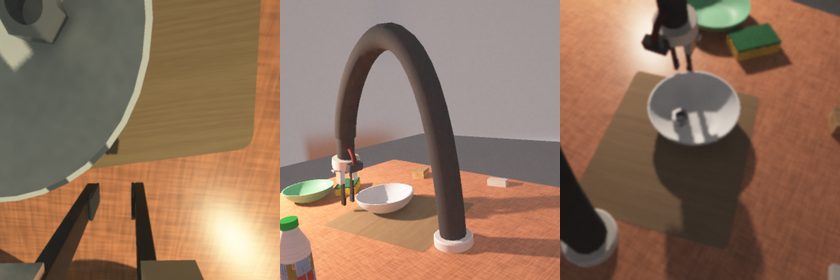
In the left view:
The TCP must translate sideways to align with the bowl, by 5.5 cm to the left.
The up/down offset of the bowl from the tool axis, in the gripper frame, is 6.9 cm up.
In the pointing direction, the distance still to close between the jaws and the bowl is 0.6 cm.
